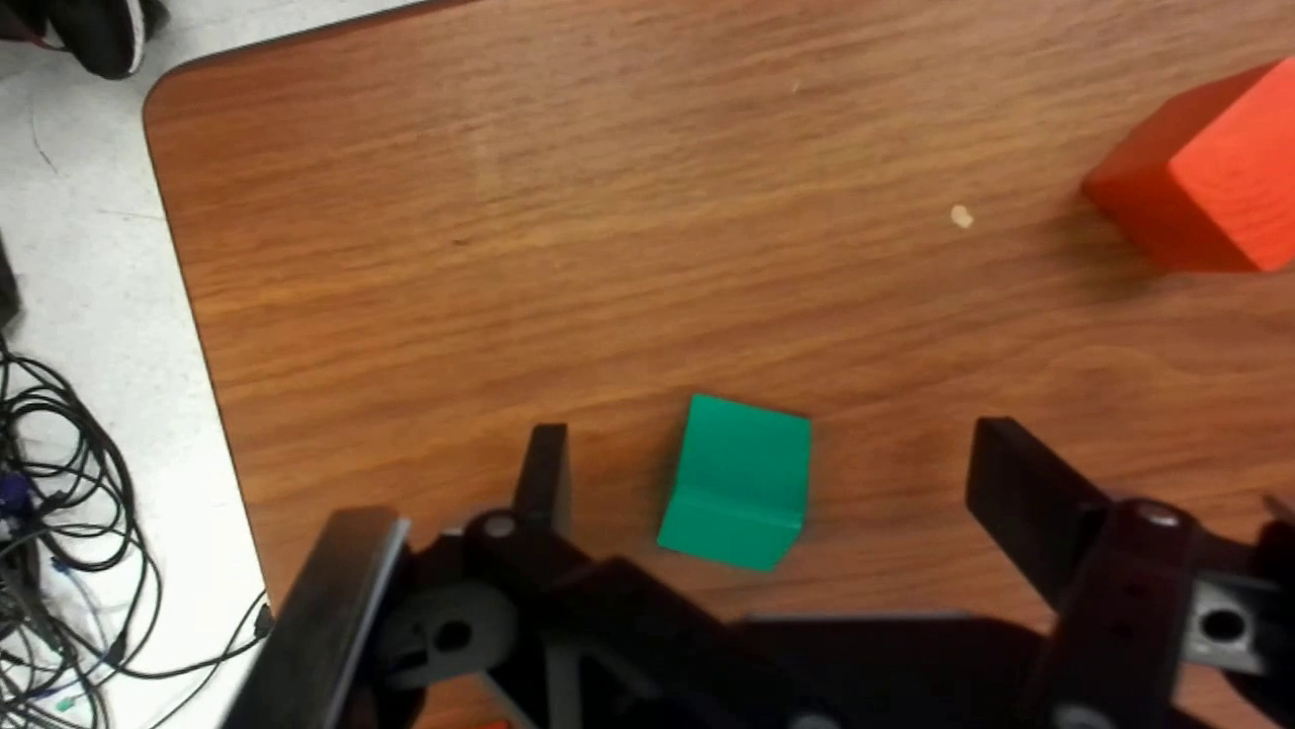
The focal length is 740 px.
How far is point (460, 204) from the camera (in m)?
0.179
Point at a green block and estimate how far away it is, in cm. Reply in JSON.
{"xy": [735, 512], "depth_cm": 15.8}
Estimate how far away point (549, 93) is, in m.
0.174
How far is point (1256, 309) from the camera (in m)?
0.167
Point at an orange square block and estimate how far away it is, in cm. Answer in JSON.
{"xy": [1194, 183], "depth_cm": 13.5}
